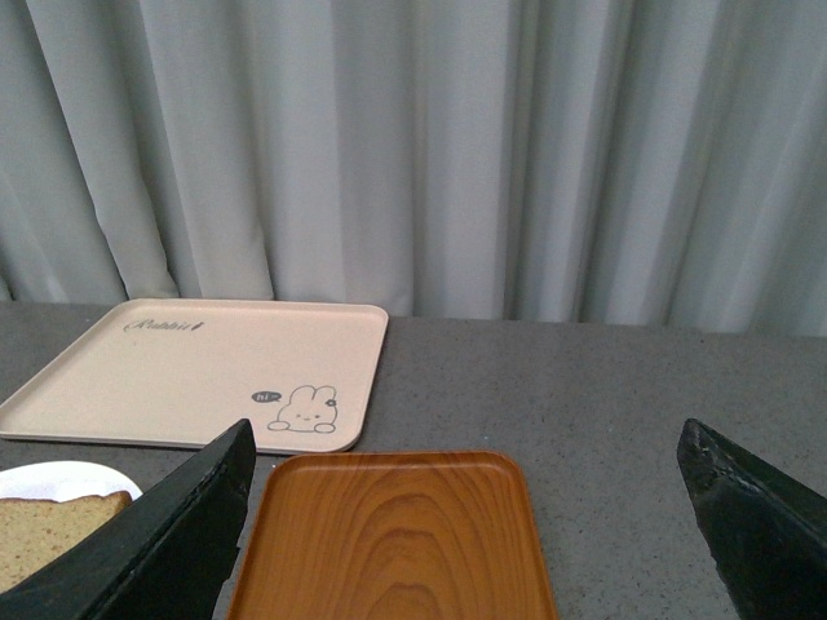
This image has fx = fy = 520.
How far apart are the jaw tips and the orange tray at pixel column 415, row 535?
That's about 13.2 in.
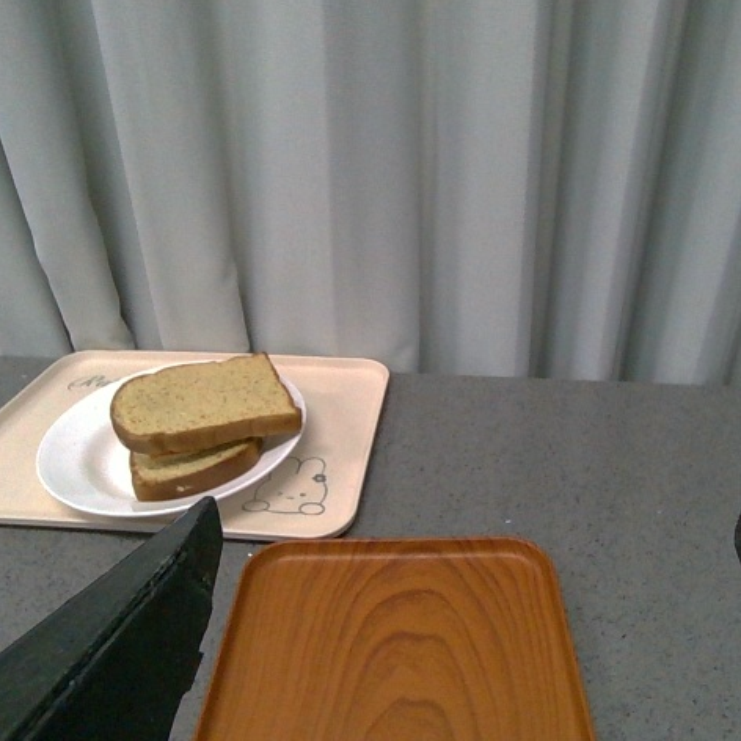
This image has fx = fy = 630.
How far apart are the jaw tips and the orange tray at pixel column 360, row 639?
That's about 13.2 in.
